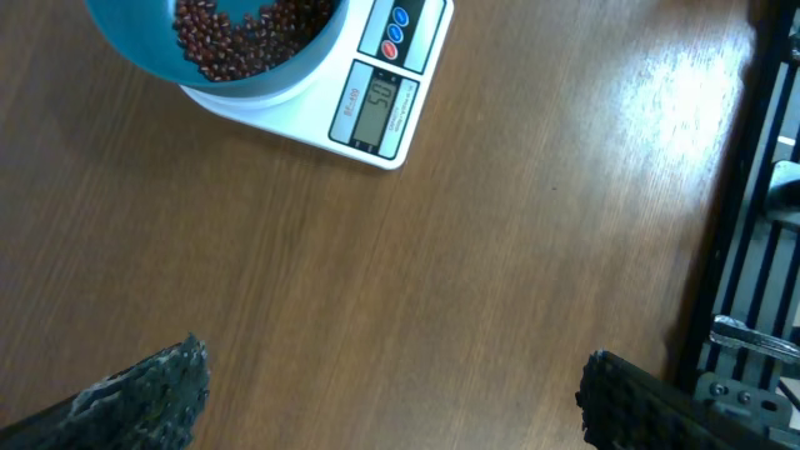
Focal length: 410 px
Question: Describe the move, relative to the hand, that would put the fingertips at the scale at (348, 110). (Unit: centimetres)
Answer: left 4.2 centimeters, up 1.3 centimeters, forward 25.6 centimeters

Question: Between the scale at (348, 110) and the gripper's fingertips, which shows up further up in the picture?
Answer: the scale at (348, 110)

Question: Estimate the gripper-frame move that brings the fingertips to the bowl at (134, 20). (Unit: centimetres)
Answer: left 18.0 centimeters, up 7.7 centimeters, forward 23.4 centimeters

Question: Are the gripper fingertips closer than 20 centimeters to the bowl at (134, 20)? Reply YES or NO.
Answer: NO

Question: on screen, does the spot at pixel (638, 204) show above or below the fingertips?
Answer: above

